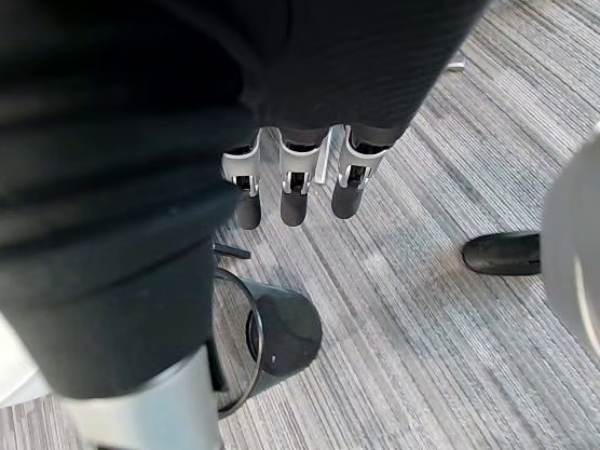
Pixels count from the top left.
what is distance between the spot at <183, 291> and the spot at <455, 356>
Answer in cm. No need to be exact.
About 57cm
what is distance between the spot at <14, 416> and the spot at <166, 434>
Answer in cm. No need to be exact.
About 164cm
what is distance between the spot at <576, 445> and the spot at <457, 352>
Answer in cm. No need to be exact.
About 17cm
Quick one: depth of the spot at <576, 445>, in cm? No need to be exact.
About 44cm
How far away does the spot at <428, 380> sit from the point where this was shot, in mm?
About 528mm
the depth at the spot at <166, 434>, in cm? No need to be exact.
About 6cm
